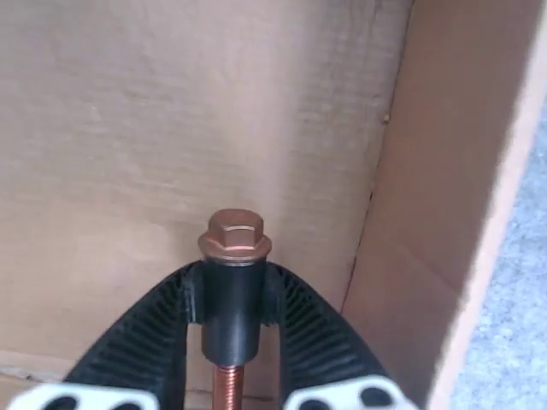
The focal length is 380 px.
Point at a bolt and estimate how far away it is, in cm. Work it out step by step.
Position in the image: (235, 235)
Edges: (200, 236), (267, 236)
Size in pixels = 267 − 200 = 67 px
Real size ≈ 2.0 cm
Distance from the camera = focal length × real size ÷ size in pixels = 380 × 2.0 ÷ 67 = 11.3 cm
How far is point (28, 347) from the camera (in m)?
0.163
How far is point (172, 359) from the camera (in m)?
0.087
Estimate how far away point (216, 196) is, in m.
0.148
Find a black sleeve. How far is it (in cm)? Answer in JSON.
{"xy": [231, 318], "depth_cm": 11.5}
